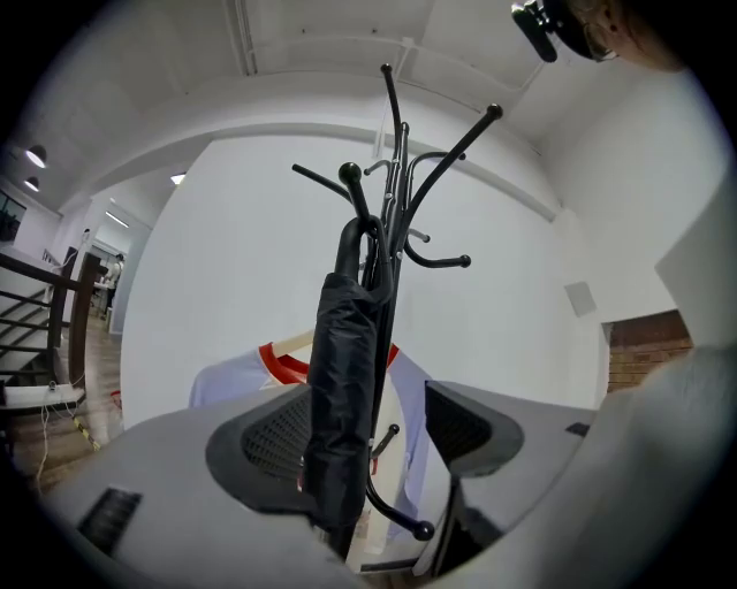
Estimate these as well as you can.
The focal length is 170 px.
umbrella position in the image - (344, 379)
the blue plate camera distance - Not in frame
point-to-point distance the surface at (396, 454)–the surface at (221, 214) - 993 millimetres
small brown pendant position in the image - Not found
